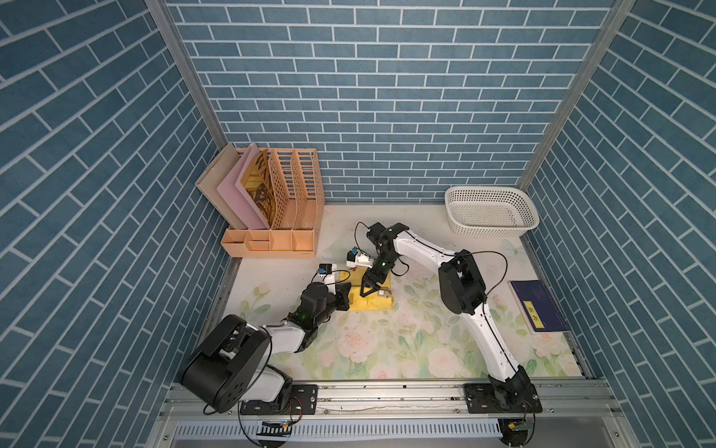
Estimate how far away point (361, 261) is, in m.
0.902
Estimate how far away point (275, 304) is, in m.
0.932
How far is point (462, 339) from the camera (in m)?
0.862
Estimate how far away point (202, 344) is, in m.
0.459
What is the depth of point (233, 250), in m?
1.021
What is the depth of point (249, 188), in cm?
93.4
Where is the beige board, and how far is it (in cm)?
(208, 183), 88.3 cm
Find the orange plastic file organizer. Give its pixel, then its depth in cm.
(297, 229), 108.8 cm
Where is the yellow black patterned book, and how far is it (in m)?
(258, 180), 1.006 m
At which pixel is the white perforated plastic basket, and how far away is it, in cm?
(473, 212), 120.0 cm
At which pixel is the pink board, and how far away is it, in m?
(234, 189), 0.872 m
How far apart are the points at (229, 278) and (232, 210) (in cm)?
26.8
